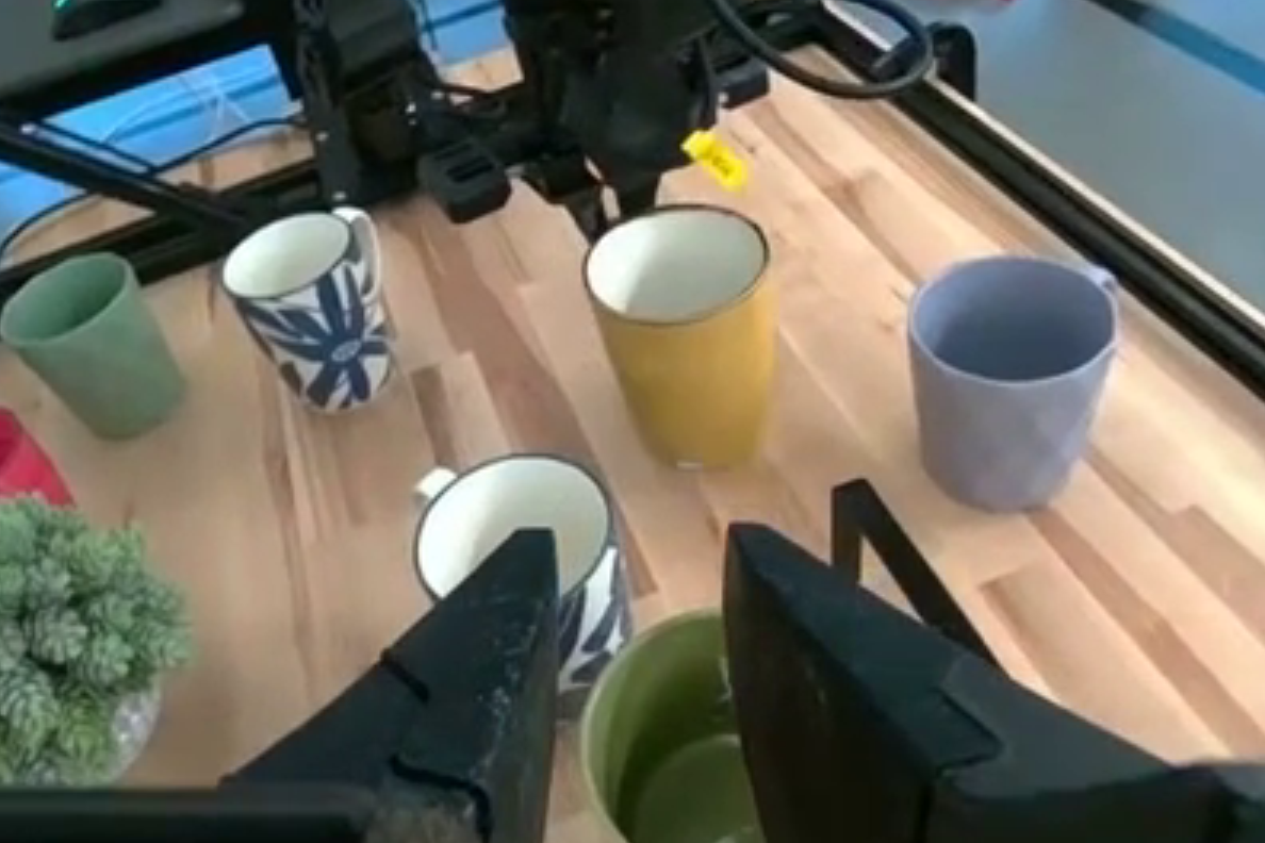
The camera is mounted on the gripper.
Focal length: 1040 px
Operator: distance from camera to the handle @ (349, 215) (m)? A rough figure will do.
Robot: 0.65 m
Operator: distance from camera to the mustard-yellow mug @ (675, 266) (m)? A rough figure will do.
Robot: 0.56 m
Operator: distance from camera to the white mug @ (528, 490) (m)? A rough figure will do.
Robot: 0.46 m
Operator: distance from camera to the blue-patterned mug @ (301, 276) (m)? A rough figure will do.
Robot: 0.64 m
Operator: How long is the mustard-yellow mug @ (675, 266) at its longest point (m)? A rough figure will do.
Robot: 0.14 m
Operator: What does the mustard-yellow mug @ (675, 266) measure across (m)? A rough figure will do.
Robot: 0.08 m
Operator: Along whichever side is longest, how long is the blue-patterned mug @ (301, 276) (m)? A rough figure will do.
Robot: 0.12 m
